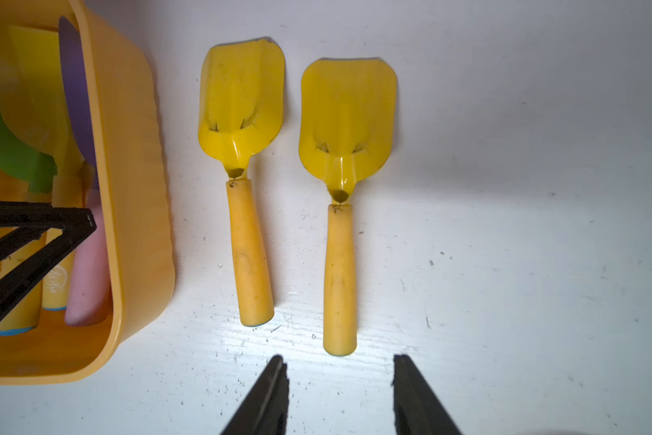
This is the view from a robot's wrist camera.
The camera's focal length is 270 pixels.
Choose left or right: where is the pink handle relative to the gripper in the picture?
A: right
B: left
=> B
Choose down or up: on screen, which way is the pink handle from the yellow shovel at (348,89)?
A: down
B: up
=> A
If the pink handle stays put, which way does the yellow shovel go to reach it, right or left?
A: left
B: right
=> A
